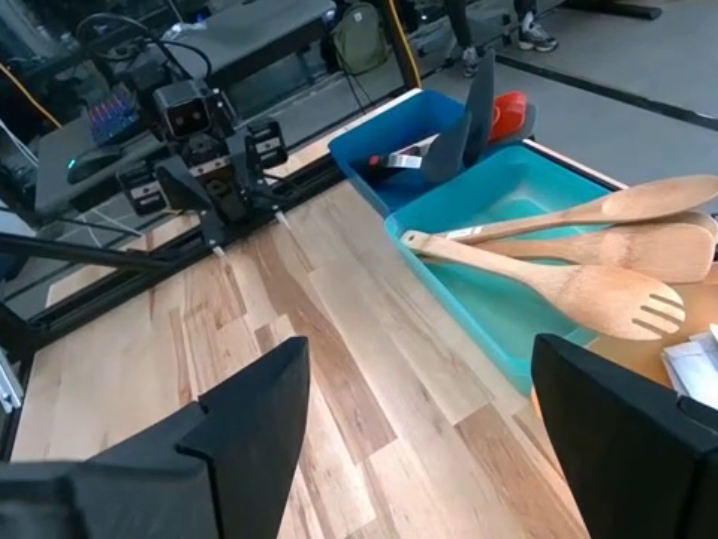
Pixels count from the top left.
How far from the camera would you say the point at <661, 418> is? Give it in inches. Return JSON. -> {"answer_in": 2.6}
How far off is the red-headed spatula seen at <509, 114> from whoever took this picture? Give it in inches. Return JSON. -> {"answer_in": 21.9}
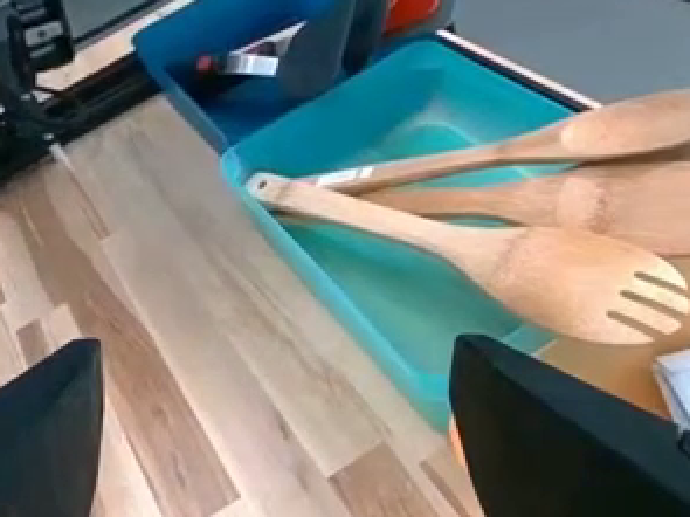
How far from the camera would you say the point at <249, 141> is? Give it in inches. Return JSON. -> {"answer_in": 21.0}
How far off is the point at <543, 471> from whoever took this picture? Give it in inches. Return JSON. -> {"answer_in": 3.4}
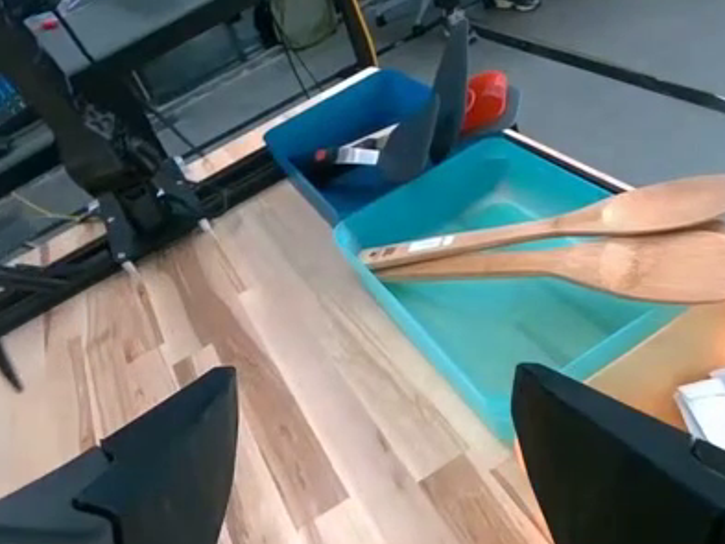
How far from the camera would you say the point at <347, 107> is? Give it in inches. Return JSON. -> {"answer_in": 30.2}
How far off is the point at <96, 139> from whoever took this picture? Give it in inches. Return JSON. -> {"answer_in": 24.8}
